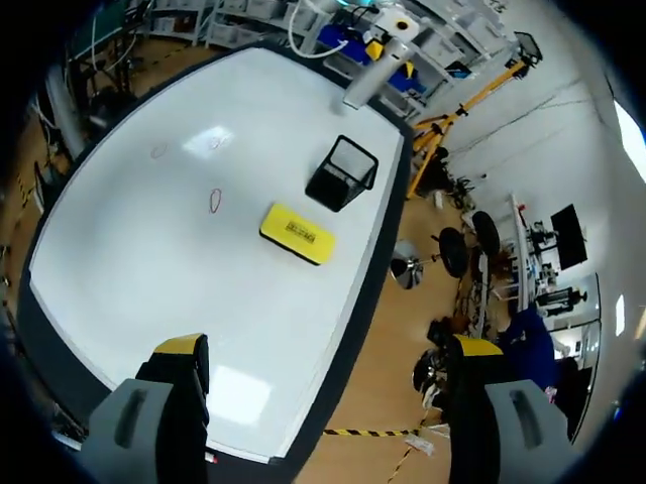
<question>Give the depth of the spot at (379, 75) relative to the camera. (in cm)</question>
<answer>About 30cm.</answer>
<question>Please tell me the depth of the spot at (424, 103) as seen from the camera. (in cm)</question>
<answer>About 142cm.</answer>
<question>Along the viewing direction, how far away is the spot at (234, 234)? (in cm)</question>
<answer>About 29cm.</answer>
